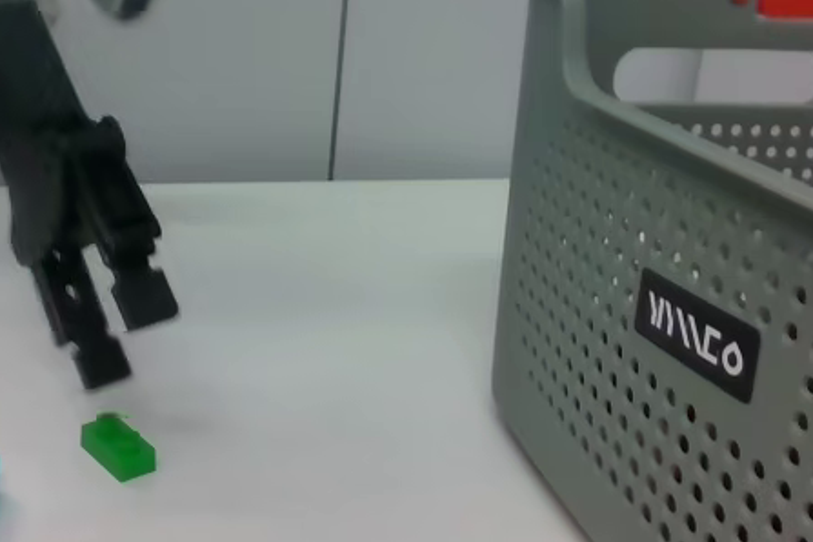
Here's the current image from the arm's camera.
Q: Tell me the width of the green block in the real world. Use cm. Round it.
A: 2 cm
